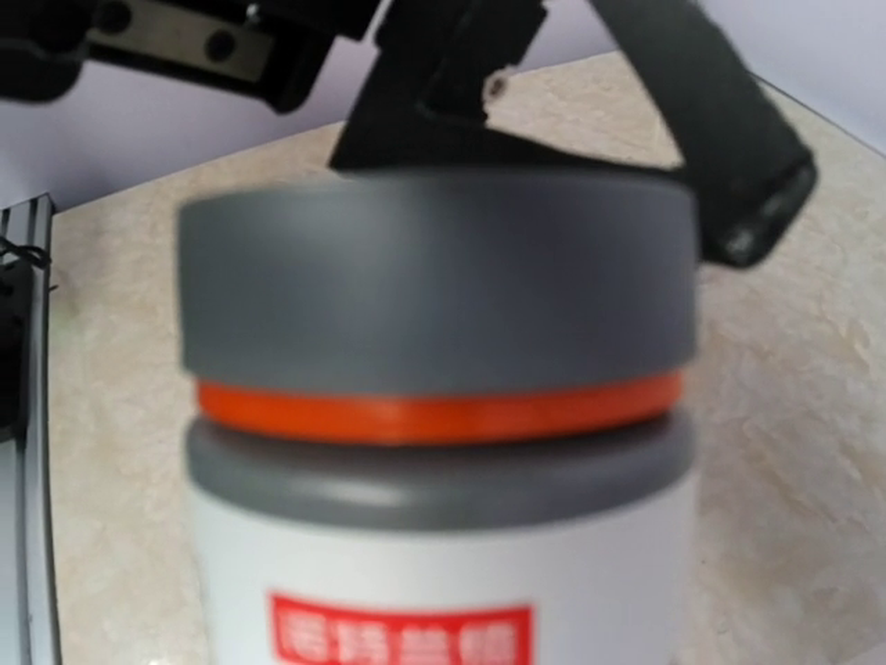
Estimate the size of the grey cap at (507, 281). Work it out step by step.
Physical span: about 4.4 cm
Edge pixels: (181, 293), (694, 275)
Span in the image = sqrt((694 - 181)^2 + (293 - 275)^2) = 513 px
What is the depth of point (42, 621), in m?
0.32
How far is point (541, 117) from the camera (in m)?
0.64
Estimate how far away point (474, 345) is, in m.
0.05
